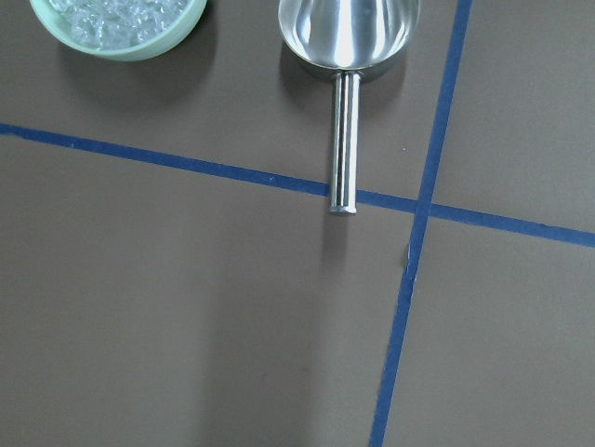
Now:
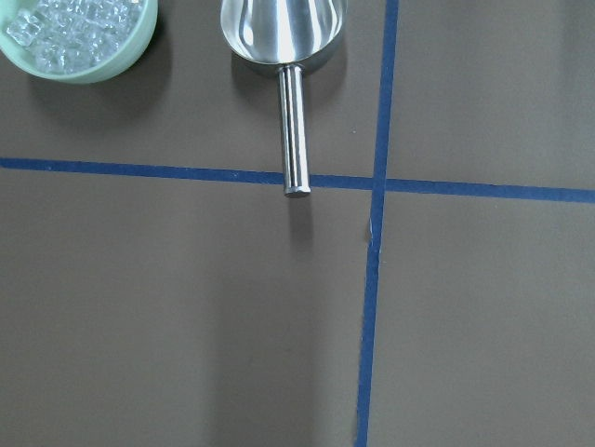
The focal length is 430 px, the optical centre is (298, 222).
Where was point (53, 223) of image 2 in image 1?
[70, 205]
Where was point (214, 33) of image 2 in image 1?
[266, 21]
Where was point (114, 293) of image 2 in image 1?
[129, 287]
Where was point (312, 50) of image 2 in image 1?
[373, 57]
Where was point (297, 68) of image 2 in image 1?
[356, 76]
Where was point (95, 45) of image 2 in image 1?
[139, 21]
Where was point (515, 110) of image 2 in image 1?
[579, 148]
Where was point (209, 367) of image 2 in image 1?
[220, 376]
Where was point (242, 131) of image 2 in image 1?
[283, 133]
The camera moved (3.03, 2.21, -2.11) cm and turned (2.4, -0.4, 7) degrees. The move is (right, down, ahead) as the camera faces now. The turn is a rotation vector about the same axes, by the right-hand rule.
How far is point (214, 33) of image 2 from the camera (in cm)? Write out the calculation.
Match in image 1: (266, 21)
Lens distortion: small
Without the rotation = (266, 21) rotated by (-2.4, 0.4, -7) degrees = (247, 48)
Parallax in x = 247 − 214 = 33 px
Pixels from centre = 247 − 298 = -51 px
Depth = (focal length × move right − pixels from centre × move ahead) / parallax = (430 × 3.03 − (-51) × (-2.11)) / 33 = (1302.9 − 107.61) / 33 = 1195.29 / 33 = 36.2 cm
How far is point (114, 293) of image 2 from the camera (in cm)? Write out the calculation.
Match in image 1: (129, 287)
Lens distortion: small
Without the rotation = (129, 287) rotated by (-2.4, 0.4, -7) degrees = (141, 325)
Parallax in y = 325 − 293 = 32 px
Pixels from centre = 325 − 222 = 103 px
Depth = (focal length × move down − pixels from centre × move ahead) / parallax = (430 × 2.21 − 103 × (-2.11)) / 32 = (950.3 − (-217.33)) / 32 = 1167.63 / 32 = 36.5 cm
